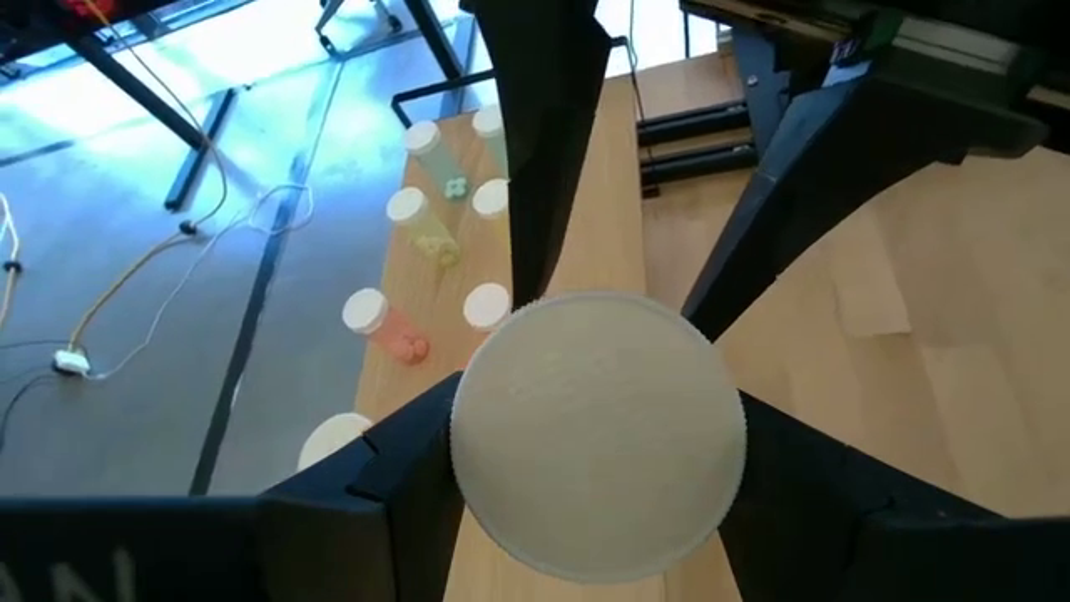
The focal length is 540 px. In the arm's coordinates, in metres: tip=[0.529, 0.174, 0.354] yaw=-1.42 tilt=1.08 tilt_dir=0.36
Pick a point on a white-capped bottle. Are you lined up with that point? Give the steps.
White-capped bottle: at (597, 430)
Going straight down, the gripper lands at: (589, 401)
Error right in the picture ~ 0.004 m
Error up in the picture ~ -0.012 m
Picture right, in the arm's axes = (cos(yaw), sin(yaw)) = (cos(-1.42), sin(-1.42)) = (0.150, -0.989)
Picture up, in the arm's axes = (-sin(yaw), cos(yaw)) = (0.989, 0.150)
Move = error right * picture right + error up * picture up = 0.004 * (0.150, -0.989) + (-0.012) * (0.989, 0.150) = (-0.011, -0.006) m
New position = tip + move = (0.529, 0.174) + (-0.011, -0.006) = (0.518, 0.168) m
Distance to move = sqrt((-0.011)**2 + (-0.006)**2) = 0.013 m
Lined up (within 0.02 m)? 0.013 < 0.02, so yes
